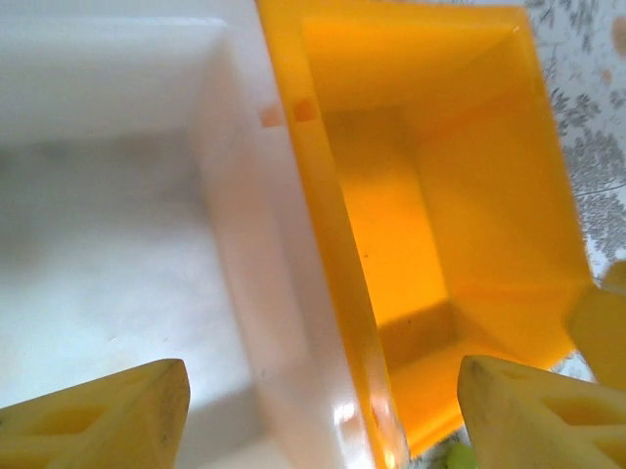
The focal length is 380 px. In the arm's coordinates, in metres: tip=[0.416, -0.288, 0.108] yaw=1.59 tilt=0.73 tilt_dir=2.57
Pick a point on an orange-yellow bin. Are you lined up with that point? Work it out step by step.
Orange-yellow bin: pixel (421, 122)
Going straight down, the gripper lands at: (237, 337)
Gap right in the image ≈ 0.097 m
Gap up in the image ≈ 0.111 m
Image right, in the arm's axes = (cos(yaw), sin(yaw)) = (cos(1.59), sin(1.59)) = (-0.019, 1.000)
Image up, in the arm's axes = (-sin(yaw), cos(yaw)) = (-1.000, -0.019)
Move = gap right × image right + gap up × image up = 0.097 × (-0.019, 1.000) + 0.111 × (-1.000, -0.019) = (-0.113, 0.095) m
Target = tip + move = (0.416, -0.288) + (-0.113, 0.095) = (0.303, -0.193) m
Length of the move = √((-0.113)² + 0.095²) = 0.148 m
Lined up (within 0.02 m)? 0.148 ≥ 0.02, so no
